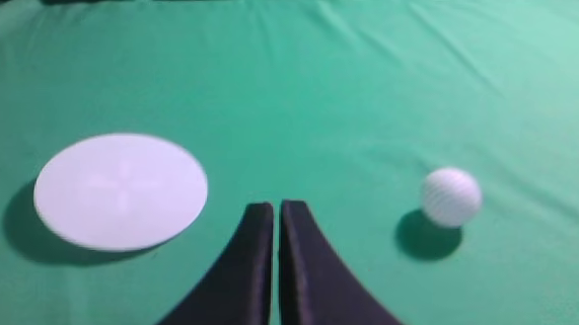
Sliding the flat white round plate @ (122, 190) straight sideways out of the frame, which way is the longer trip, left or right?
right
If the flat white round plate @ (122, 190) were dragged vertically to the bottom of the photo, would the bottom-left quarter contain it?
yes
